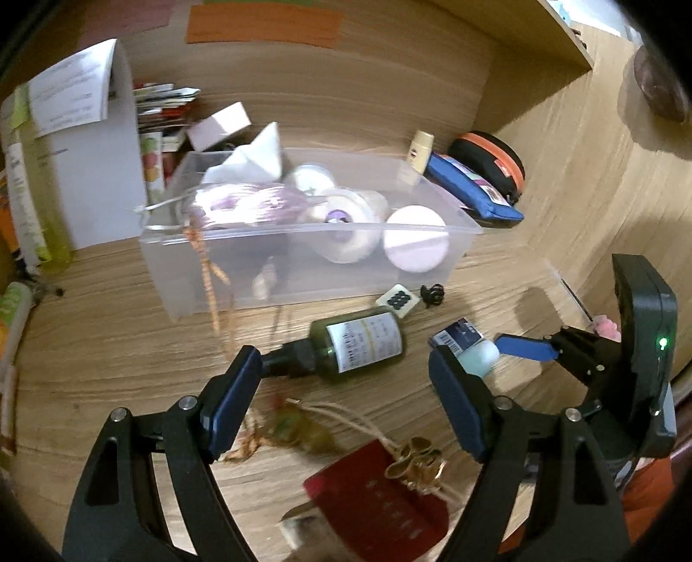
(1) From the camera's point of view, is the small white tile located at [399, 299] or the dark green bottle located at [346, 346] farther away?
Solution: The small white tile
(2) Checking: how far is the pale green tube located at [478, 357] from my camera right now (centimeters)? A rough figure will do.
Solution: 18 cm
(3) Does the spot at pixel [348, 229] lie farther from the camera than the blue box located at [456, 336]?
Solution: No
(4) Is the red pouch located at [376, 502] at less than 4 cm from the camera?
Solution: No
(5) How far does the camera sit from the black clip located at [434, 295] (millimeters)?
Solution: 227 mm
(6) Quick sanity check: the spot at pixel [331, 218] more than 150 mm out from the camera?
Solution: Yes
